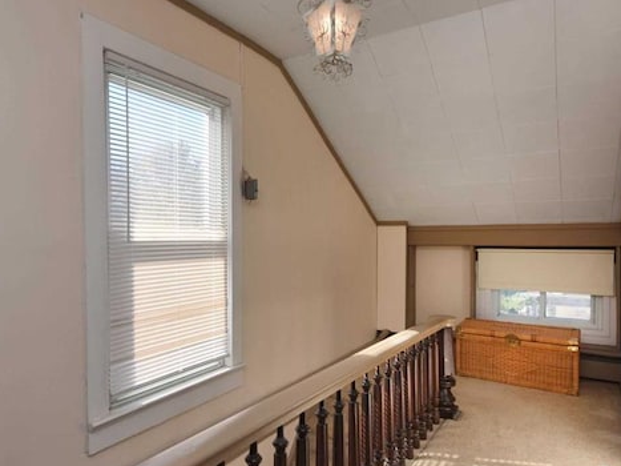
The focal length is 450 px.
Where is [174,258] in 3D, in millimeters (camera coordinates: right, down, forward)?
(-682, 130, 2215)

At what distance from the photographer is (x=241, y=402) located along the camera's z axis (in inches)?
103

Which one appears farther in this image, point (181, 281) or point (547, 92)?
point (547, 92)

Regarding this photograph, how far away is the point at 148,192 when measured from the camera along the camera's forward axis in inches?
81.2

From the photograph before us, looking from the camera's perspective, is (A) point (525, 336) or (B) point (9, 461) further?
(A) point (525, 336)

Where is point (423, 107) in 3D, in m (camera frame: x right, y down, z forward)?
(0.73, -0.82, 3.09)

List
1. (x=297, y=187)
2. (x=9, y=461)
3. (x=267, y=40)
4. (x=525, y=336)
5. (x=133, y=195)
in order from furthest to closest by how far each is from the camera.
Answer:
(x=525, y=336) → (x=297, y=187) → (x=267, y=40) → (x=133, y=195) → (x=9, y=461)

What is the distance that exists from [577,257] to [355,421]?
3.36 m

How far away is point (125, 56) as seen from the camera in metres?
1.92

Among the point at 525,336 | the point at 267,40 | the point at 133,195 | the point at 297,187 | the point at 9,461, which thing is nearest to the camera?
the point at 9,461

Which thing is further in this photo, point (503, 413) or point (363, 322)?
point (363, 322)

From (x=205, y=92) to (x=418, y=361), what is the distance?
193 cm

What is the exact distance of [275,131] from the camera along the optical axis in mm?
2975

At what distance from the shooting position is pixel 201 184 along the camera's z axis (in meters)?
2.39

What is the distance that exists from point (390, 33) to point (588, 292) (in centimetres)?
306

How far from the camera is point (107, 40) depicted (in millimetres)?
1840

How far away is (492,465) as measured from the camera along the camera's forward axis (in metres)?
2.46

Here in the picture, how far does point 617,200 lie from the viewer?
364cm

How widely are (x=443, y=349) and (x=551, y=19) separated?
2.01m

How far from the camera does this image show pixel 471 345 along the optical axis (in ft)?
13.7

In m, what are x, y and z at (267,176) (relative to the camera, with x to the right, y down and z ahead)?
(-0.28, -0.36, 2.90)

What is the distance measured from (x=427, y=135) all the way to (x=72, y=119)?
2.38 meters

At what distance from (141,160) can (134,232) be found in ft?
1.09
